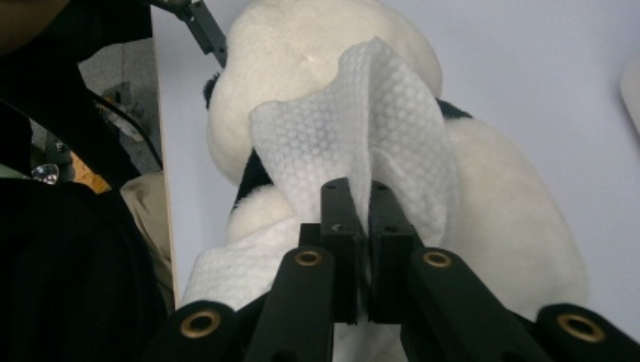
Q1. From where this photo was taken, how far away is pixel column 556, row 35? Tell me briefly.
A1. Roughly 279 millimeters from the viewpoint.

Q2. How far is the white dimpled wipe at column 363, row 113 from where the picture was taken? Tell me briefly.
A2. It's about 97 millimeters away.

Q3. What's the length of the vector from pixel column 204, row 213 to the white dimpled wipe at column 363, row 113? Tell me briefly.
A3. I get 195 millimeters.

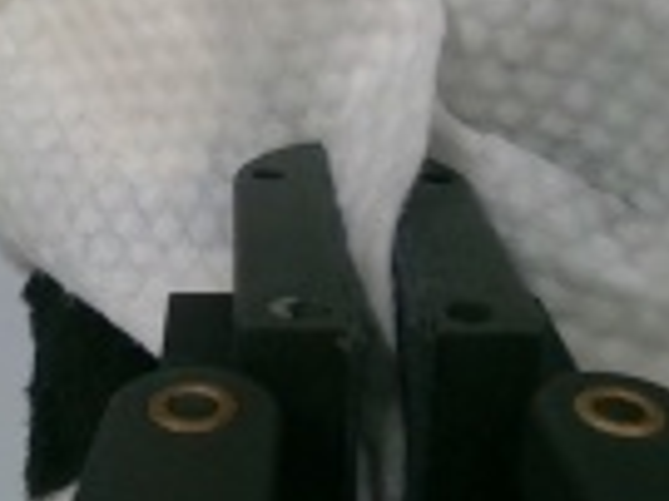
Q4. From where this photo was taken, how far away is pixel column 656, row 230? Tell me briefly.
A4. Roughly 104 millimeters from the viewpoint.

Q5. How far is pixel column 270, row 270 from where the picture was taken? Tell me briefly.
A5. It's about 85 millimeters away.

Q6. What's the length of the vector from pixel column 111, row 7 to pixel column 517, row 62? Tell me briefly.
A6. I get 55 millimeters.

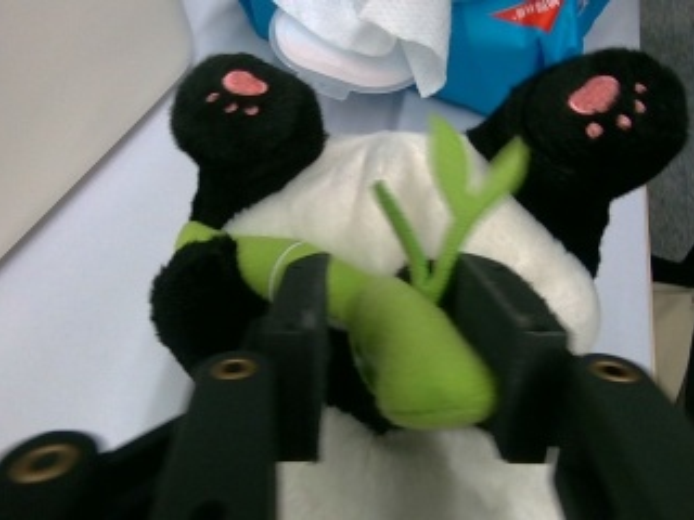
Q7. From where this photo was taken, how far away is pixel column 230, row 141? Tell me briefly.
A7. Roughly 131 millimeters from the viewpoint.

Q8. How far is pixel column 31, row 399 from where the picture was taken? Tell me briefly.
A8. It's about 225 millimeters away.

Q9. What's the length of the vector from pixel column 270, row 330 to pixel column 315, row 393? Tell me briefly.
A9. I get 13 millimeters.

